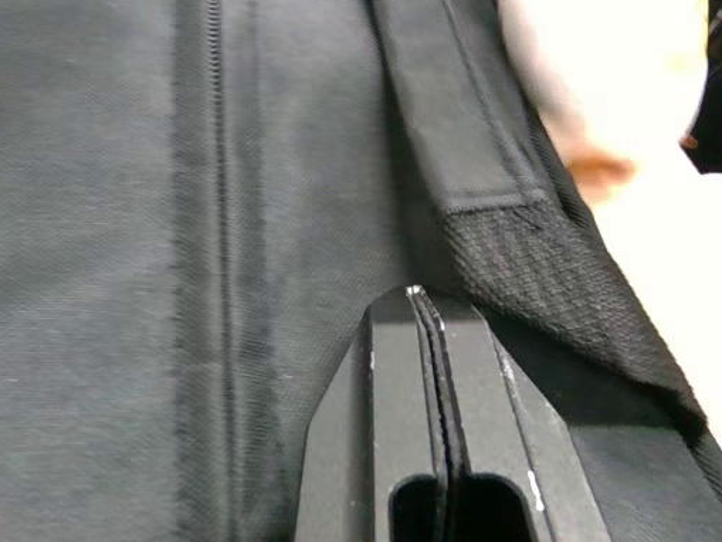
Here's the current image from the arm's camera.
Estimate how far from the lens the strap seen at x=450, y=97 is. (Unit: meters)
That's 0.117 meters.

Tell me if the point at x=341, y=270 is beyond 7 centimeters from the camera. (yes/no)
yes

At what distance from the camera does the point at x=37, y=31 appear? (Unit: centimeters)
Depth: 13.5 centimeters.

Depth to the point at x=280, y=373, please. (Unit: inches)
It's 3.5 inches away.

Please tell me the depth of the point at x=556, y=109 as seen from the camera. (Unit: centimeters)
I'd say 12.4 centimeters.

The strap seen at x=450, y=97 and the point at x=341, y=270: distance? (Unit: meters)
It's about 0.044 meters.

